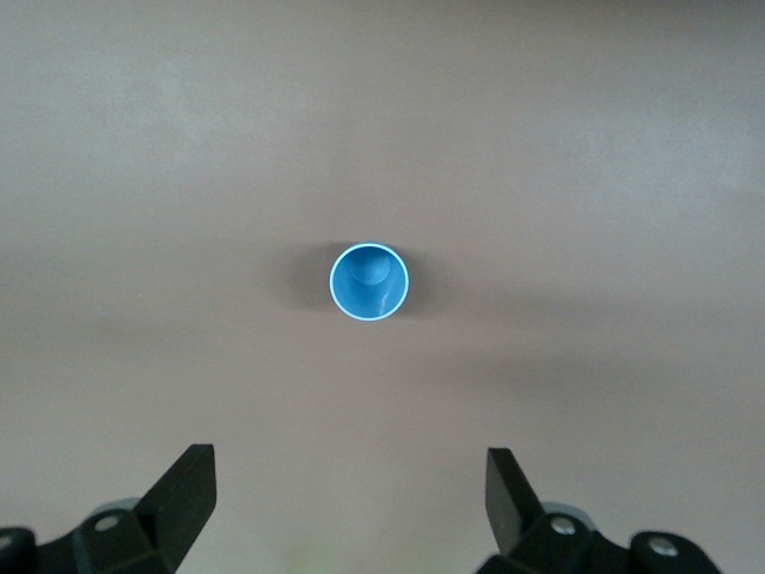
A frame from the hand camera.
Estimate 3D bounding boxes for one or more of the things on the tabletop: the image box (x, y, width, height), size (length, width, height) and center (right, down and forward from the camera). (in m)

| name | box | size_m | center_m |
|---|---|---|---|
| blue cup | [329, 243, 80, 79] | [0.083, 0.072, 0.077] | [-0.013, -0.008, 0.526] |

